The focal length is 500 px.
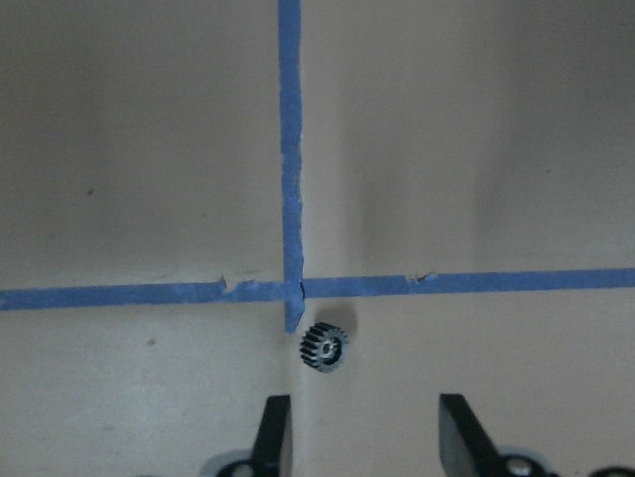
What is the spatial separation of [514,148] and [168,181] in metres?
0.16

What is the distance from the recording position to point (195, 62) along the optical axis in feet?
0.73

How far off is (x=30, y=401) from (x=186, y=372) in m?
0.08

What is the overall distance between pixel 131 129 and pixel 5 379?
14.0 cm

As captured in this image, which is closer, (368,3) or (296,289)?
(368,3)

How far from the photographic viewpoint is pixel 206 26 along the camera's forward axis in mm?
221

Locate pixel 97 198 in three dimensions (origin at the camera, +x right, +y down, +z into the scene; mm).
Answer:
(-102, -18, 234)

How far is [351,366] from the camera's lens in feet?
0.83

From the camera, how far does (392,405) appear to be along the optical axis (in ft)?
0.85

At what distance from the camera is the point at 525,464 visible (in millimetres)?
108

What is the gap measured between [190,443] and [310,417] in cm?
6.3

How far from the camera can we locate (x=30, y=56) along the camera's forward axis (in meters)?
0.22

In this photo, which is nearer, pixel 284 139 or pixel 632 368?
pixel 284 139

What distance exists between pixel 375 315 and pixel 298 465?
3.61 inches

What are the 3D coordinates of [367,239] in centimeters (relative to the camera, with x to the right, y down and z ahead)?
(2.4, 0.1, 24.1)

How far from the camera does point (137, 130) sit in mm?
228

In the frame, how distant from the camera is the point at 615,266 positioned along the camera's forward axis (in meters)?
0.25

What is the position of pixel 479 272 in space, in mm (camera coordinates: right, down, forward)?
(80, 17, 246)

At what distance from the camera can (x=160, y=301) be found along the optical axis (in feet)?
0.80

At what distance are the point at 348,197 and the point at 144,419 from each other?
0.502 ft

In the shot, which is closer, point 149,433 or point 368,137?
point 368,137
